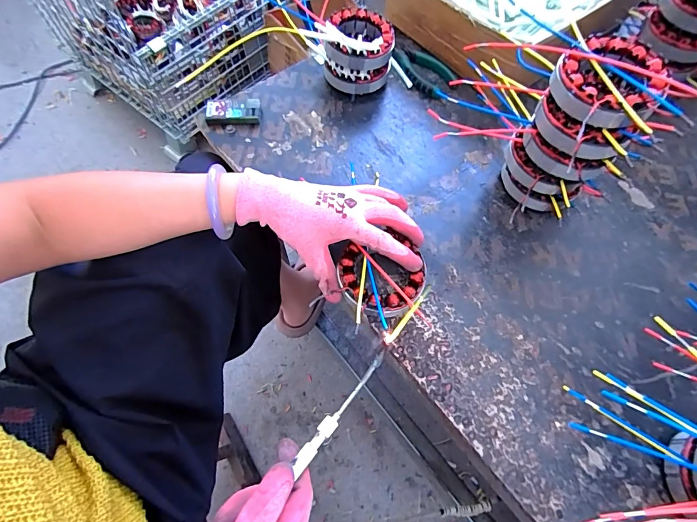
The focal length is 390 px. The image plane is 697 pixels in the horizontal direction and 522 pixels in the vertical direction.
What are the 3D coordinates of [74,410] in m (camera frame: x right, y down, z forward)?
(-0.256, 0.140, 0.361)

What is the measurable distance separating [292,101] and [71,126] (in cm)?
114.1

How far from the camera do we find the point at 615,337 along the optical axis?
389 millimetres

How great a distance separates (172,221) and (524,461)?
0.38 m

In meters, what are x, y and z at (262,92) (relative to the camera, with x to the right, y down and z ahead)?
(-0.115, -0.225, 0.516)

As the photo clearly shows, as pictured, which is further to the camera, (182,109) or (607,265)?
(182,109)

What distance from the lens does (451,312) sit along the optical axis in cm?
39.6

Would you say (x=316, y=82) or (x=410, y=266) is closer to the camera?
(x=410, y=266)

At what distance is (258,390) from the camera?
2.929 ft

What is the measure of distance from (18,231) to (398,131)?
0.41 meters

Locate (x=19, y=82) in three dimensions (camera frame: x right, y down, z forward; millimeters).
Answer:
(-1139, -618, 1341)

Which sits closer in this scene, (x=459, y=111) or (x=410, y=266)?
(x=410, y=266)

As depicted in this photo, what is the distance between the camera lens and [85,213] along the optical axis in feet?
1.08

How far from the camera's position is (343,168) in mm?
471

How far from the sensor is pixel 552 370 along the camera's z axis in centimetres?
37.3

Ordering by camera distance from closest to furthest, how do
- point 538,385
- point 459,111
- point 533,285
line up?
point 538,385, point 533,285, point 459,111

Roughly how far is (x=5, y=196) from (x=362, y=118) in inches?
14.94

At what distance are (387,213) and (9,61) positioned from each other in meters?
1.77

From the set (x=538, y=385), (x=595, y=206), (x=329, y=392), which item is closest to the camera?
(x=538, y=385)

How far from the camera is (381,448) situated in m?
0.84

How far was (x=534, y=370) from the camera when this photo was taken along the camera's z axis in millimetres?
372

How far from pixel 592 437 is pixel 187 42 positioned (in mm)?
1106

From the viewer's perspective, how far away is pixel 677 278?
41.9 centimetres
